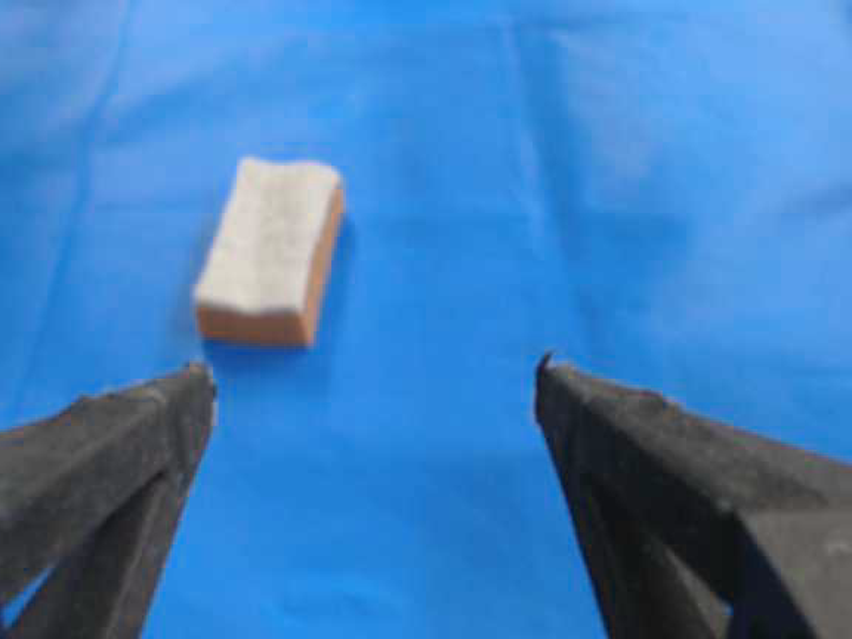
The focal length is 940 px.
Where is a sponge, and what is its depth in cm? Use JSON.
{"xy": [262, 284], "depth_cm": 46.4}
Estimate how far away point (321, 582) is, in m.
0.40
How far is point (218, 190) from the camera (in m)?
0.56
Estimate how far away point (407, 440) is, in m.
0.44
